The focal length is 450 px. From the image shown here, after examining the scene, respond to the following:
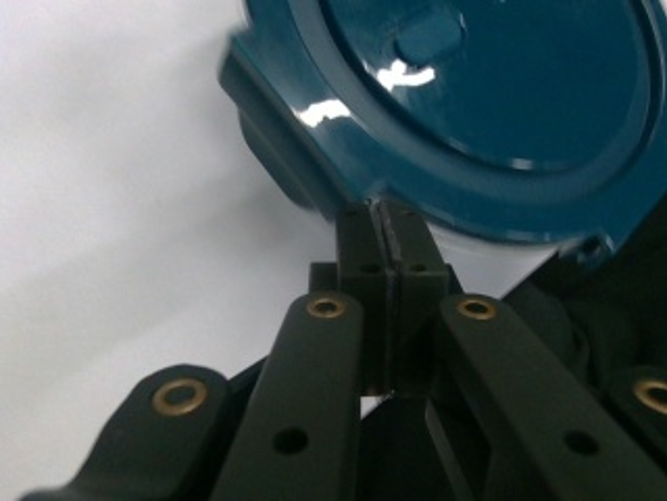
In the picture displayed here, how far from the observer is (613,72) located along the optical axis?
128mm

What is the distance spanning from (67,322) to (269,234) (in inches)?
2.73

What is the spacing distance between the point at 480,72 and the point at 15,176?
144 millimetres

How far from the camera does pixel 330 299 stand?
0.080 meters

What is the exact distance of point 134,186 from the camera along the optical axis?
155 millimetres

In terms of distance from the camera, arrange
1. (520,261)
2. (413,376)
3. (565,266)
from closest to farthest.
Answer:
(413,376) < (520,261) < (565,266)

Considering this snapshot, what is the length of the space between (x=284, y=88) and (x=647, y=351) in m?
0.328

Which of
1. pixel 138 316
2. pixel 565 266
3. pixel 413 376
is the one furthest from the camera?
pixel 565 266

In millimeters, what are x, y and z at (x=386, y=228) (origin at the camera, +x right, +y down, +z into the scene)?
(11, -5, 96)

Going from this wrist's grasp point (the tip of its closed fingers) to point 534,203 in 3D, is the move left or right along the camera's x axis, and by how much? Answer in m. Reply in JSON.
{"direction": "right", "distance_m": 0.043}

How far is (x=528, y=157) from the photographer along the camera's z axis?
12.2 centimetres

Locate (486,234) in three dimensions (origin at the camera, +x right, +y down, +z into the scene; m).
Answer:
(0.037, -0.004, 0.108)

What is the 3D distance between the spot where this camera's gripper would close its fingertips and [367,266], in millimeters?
28

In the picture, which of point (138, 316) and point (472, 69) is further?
point (138, 316)

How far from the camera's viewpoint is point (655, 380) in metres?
0.061

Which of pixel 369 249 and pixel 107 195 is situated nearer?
pixel 369 249

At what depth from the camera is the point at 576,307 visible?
33.6 cm

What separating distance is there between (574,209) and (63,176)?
0.159m

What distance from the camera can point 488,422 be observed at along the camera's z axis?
6.0 cm

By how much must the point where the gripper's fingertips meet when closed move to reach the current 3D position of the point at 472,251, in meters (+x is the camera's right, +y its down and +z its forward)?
(0.046, -0.002, 0.078)

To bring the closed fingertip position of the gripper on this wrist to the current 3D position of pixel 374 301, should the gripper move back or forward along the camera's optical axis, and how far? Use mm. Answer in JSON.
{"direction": "back", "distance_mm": 28}

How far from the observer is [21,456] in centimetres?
12.7

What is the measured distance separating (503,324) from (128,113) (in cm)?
14.6

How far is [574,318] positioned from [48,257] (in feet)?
1.096

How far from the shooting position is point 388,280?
8.2cm

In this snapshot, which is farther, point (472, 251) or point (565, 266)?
point (565, 266)

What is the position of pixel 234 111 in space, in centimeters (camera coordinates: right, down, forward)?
(-3.8, -5.3, 17.3)
